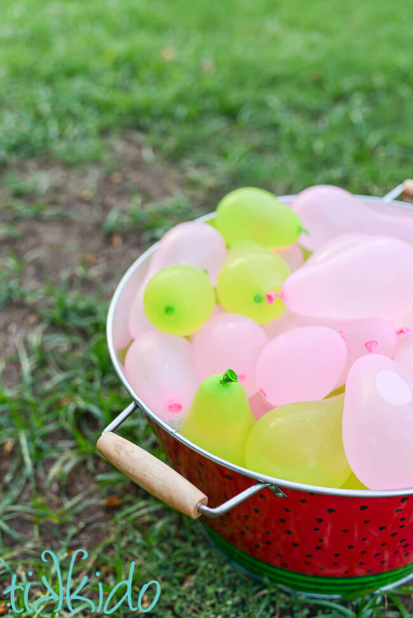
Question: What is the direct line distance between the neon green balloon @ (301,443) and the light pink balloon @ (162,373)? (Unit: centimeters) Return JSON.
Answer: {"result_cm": 14.3}

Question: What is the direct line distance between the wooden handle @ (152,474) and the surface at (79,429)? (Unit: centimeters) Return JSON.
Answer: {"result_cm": 35.7}

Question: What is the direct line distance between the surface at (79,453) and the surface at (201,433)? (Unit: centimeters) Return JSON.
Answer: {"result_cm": 30.9}

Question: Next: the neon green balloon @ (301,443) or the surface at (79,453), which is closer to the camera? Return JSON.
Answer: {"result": "neon green balloon @ (301,443)"}

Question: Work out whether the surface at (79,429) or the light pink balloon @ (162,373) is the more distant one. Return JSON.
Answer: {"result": "surface at (79,429)"}

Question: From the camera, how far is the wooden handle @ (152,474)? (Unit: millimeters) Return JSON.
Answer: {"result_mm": 709}

